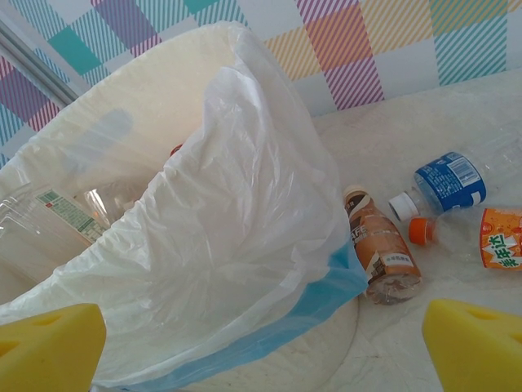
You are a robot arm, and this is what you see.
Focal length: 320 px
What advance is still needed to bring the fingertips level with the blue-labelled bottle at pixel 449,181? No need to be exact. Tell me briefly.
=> The blue-labelled bottle at pixel 449,181: 10 inches.
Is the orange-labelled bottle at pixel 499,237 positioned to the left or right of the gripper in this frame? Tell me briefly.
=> Going by the photo, right.
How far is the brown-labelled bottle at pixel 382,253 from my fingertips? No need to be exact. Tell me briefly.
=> About 10 inches from the brown-labelled bottle at pixel 382,253.
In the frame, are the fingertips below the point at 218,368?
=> No.
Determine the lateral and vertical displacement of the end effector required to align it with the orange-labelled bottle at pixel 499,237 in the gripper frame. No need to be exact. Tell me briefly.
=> You'd move 9 inches right and 3 inches down.
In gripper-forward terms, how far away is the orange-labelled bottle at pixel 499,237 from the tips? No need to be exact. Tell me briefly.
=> It's 7 inches.
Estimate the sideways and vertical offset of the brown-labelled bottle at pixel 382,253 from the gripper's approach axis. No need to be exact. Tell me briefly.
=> Shift 5 inches right and 5 inches down.
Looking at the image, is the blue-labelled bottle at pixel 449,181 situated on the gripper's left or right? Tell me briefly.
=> Right.
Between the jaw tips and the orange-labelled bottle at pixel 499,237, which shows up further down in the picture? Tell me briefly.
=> In the picture, the jaw tips appear further down.
